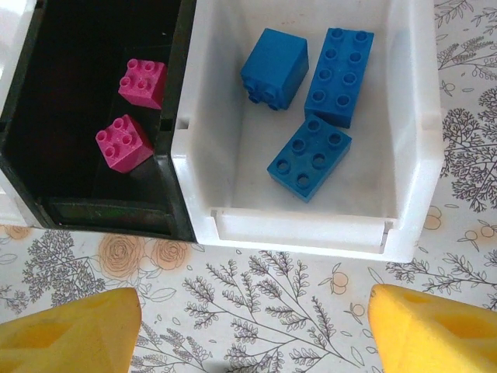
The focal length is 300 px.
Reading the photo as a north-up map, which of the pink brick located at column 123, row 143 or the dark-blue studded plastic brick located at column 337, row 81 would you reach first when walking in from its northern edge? the dark-blue studded plastic brick
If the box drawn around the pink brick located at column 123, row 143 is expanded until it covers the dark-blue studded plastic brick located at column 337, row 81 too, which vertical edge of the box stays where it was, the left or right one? left
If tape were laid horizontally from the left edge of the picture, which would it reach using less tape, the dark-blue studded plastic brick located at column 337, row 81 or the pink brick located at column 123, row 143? the pink brick
